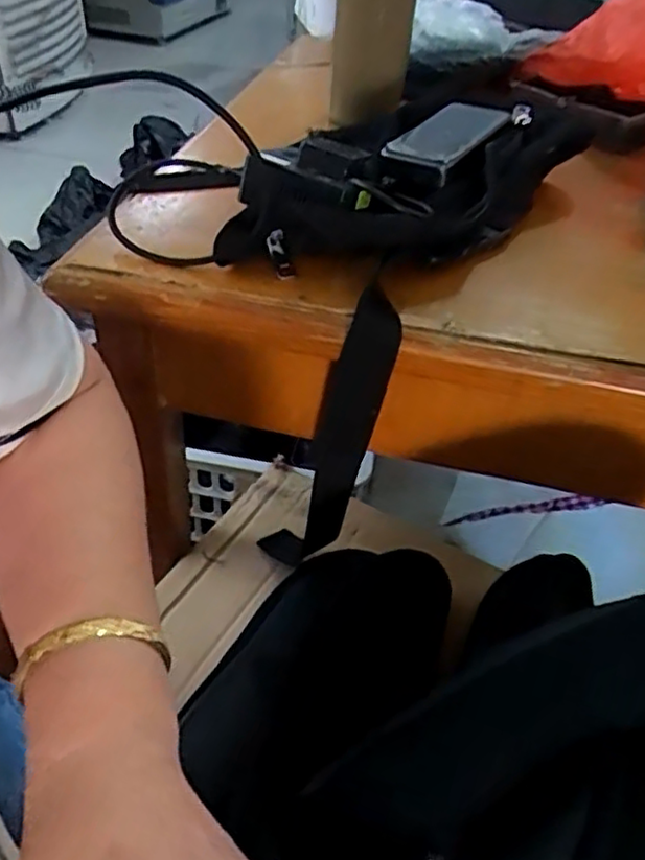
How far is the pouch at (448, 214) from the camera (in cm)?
50.5
